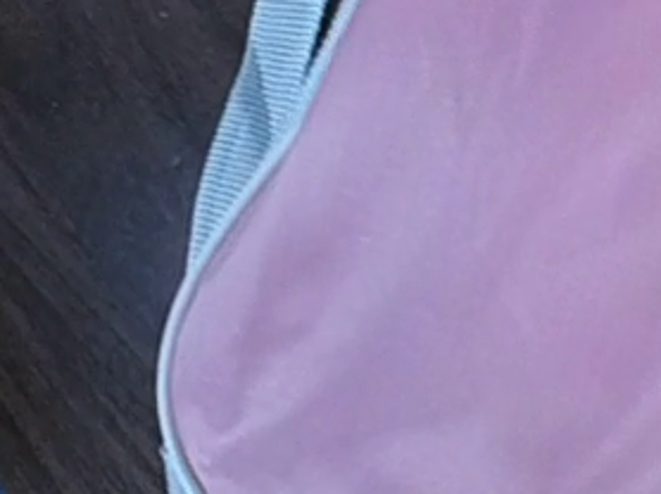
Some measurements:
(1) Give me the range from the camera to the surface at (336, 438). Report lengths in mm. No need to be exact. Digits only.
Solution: 115
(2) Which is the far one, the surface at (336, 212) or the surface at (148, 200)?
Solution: surface at (148, 200)
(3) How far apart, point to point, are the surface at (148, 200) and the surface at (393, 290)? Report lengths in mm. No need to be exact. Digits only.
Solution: 71
